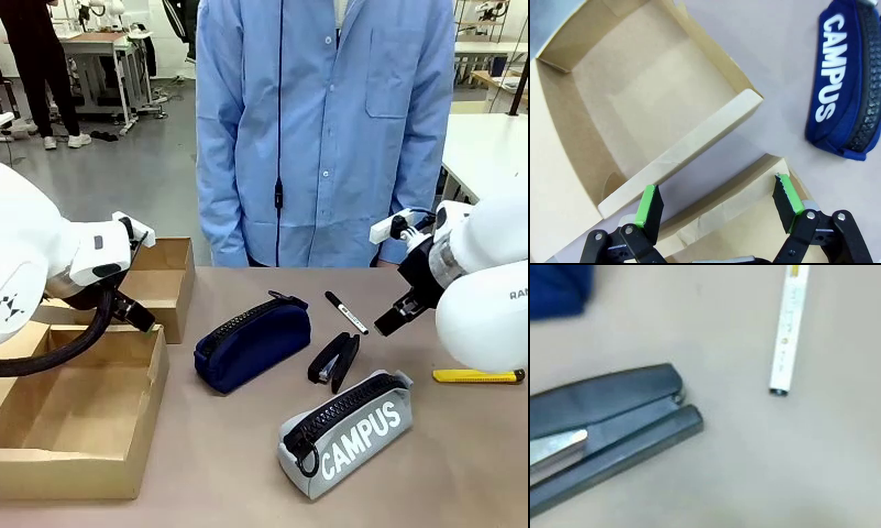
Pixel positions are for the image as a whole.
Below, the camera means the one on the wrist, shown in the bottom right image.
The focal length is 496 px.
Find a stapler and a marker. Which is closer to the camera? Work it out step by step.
Stapler: at (578, 444), depth ≈ 22.5 cm
Marker: at (793, 283), depth ≈ 25.6 cm
Compare the depths: 22.5 < 25.6
Closer: stapler
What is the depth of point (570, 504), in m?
0.240
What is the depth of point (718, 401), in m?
0.253
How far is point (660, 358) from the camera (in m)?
0.252
